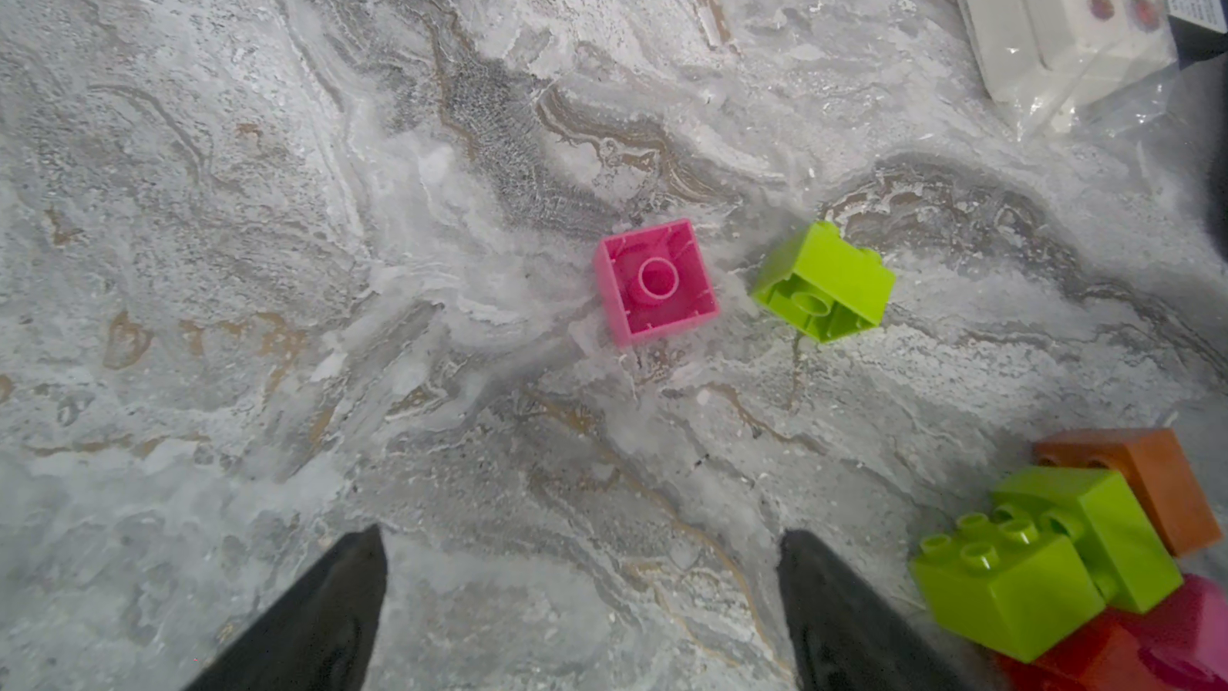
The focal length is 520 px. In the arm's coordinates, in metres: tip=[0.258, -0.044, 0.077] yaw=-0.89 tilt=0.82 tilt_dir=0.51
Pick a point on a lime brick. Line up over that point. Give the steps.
Lime brick: pixel (824, 282)
Where the gripper would land: (542, 522)
Error right in the image ≈ 0.084 m
Error up in the image ≈ 0.067 m
Image right, in the arm's axes = (cos(yaw), sin(yaw)) = (cos(-0.89), sin(-0.89)) = (0.629, -0.777)
Image up, in the arm's axes = (-sin(yaw), cos(yaw)) = (0.777, 0.629)
Move = error right · image right + error up · image up = 0.084 · (0.629, -0.777) + 0.067 · (0.777, 0.629) = (0.105, -0.023) m
Target = tip + move = (0.258, -0.044) + (0.105, -0.023) = (0.363, -0.067) m
Distance to move = √(0.105² + (-0.023)²) = 0.107 m
Already lined up (within 0.02 m)? 0.107 ≥ 0.02, so no
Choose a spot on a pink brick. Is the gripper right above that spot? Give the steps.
Pink brick: pixel (656, 282)
Where the gripper would land: (542, 522)
Error right in the image ≈ 0.035 m
Error up in the image ≈ 0.070 m
Image right, in the arm's axes = (cos(yaw), sin(yaw)) = (cos(-0.89), sin(-0.89)) = (0.629, -0.777)
Image up, in the arm's axes = (-sin(yaw), cos(yaw)) = (0.777, 0.629)
Move = error right · image right + error up · image up = 0.035 · (0.629, -0.777) + 0.070 · (0.777, 0.629) = (0.076, 0.017) m
Target = tip + move = (0.258, -0.044) + (0.076, 0.017) = (0.334, -0.027) m
Distance to move = √(0.076² + 0.017²) = 0.078 m
Lined up (within 0.02 m)? 0.078 ≥ 0.02, so no
